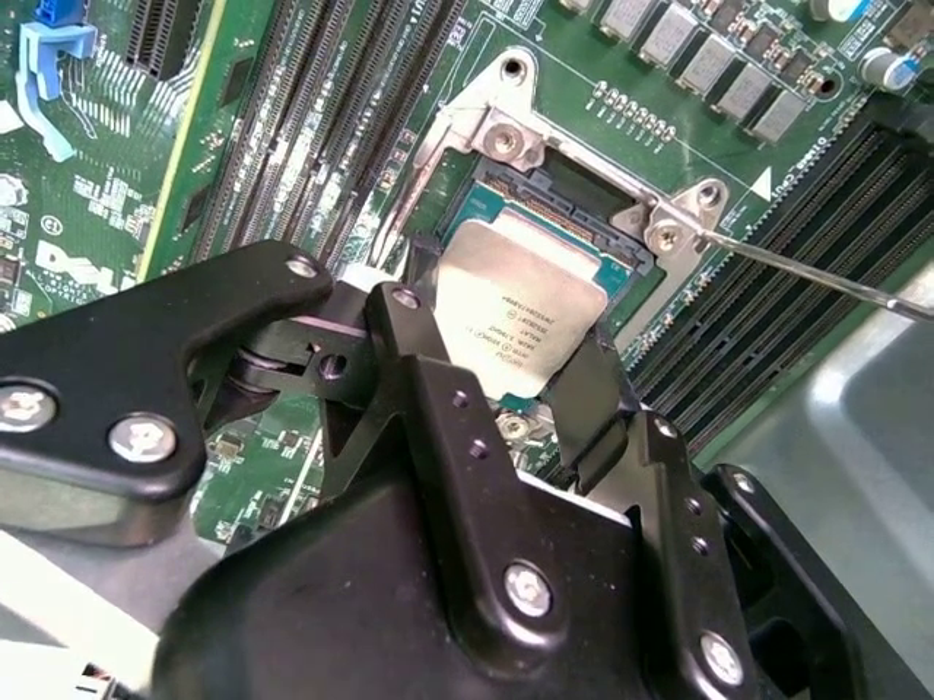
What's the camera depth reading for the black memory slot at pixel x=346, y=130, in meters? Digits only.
0.130

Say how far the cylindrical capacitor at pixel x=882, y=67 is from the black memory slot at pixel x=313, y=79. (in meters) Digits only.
0.119

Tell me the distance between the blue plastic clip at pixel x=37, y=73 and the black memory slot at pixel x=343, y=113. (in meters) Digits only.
0.058

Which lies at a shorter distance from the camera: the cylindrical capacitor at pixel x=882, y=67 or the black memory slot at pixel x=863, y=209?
cylindrical capacitor

